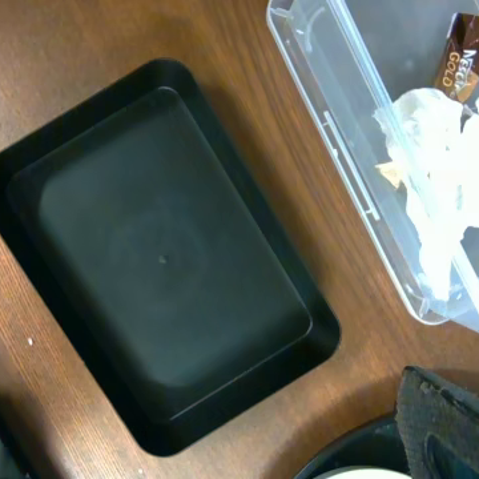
Shifting the gripper to the camera's right: is that moving closer to the brown wrapper?
Options: no | yes

yes

Suppose two grippers wait at opposite side edges of the image. Which one, right or left, has the longer reach to the brown wrapper?
Options: left | right

left

Which way should a virtual pan shift the view, left or right, so that the shallow black tray at (120, 198) drifts toward the edge?
Options: left | right

right

